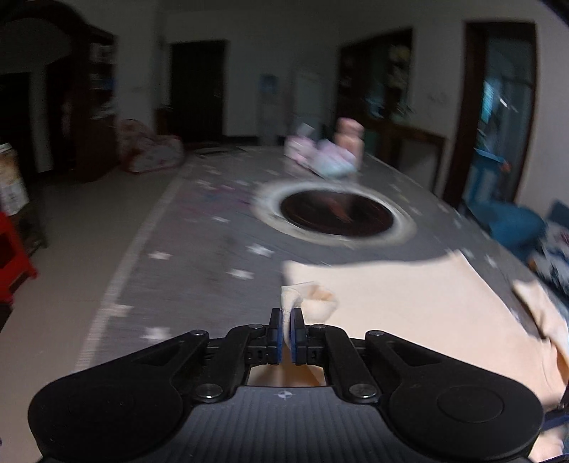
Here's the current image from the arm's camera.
**When you look at this picture and think about how far things are from the camera, which would you say is nearer, the point at x=87, y=168 or the point at x=377, y=91?
[1] the point at x=377, y=91 [2] the point at x=87, y=168**
2

**What is the depth separation between the point at x=202, y=263 and the point at x=292, y=63, the farther of the two?
[1] 3.51 m [2] 1.60 m**
1

**Looking at this photo, what's the depth of the point at x=107, y=195?
[1] 2.26 m [2] 1.31 m**
1

**How far would I have to move to get from the point at x=479, y=172 to the point at x=292, y=63 in a straight line?
[1] 6.22 m [2] 3.52 m**
2

**Please compute the straight-line distance between the point at x=107, y=195 and the point at x=202, y=263.
[1] 0.73 m [2] 5.14 m [3] 1.40 m [4] 2.69 m**
4

**how far is it the point at x=94, y=114 to the point at x=377, y=91
[1] 4.09 m [2] 15.95 m [3] 8.07 m**
1

